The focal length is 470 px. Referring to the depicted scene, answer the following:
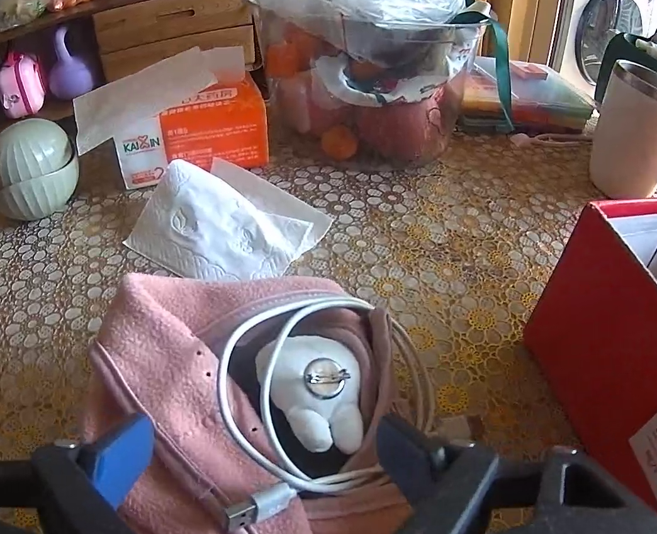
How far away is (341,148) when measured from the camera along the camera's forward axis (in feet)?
1.31

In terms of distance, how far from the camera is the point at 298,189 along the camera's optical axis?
1.239 feet

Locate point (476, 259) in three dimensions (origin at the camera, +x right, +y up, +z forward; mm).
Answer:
(107, 7, 329)

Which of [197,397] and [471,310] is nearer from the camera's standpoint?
[197,397]

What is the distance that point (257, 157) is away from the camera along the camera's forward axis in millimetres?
385

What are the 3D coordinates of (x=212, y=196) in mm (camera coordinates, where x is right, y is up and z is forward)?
(-82, 52, 329)

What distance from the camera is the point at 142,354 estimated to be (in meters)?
0.18

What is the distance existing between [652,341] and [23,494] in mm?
227

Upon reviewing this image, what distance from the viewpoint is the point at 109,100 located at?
0.35m

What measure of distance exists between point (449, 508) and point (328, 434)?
0.373 ft

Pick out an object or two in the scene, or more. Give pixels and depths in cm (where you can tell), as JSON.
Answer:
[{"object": "coiled white USB cable", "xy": [226, 386]}, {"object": "orange tissue pack", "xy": [207, 128], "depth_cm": 35.2}, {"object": "loose tissue", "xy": [226, 228], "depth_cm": 31.8}, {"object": "pink fleece cap", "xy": [163, 348], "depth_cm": 18.1}, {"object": "small white plush", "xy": [316, 392], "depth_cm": 18.3}]

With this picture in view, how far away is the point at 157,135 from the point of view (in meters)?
0.34

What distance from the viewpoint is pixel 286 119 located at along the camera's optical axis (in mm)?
405

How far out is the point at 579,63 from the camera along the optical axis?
1.51 metres

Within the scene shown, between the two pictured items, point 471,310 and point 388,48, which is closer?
point 471,310

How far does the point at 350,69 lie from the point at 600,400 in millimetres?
302

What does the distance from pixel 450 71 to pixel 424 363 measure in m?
0.24

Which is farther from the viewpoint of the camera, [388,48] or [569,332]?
[388,48]
